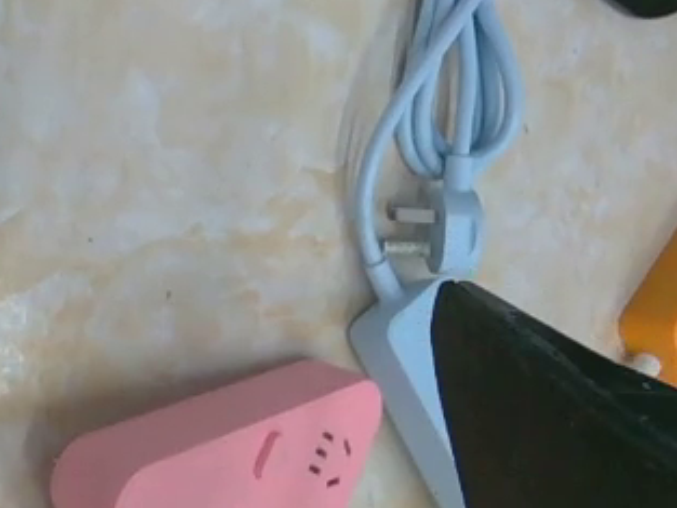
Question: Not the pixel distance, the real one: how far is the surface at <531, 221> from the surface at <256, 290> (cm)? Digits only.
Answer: 17.3

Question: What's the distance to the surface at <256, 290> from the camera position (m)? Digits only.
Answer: 0.364

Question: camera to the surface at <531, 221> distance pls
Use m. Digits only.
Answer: 0.481

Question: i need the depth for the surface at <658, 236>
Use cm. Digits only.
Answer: 56.3

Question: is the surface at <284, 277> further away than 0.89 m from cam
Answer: no

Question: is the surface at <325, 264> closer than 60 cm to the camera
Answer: yes

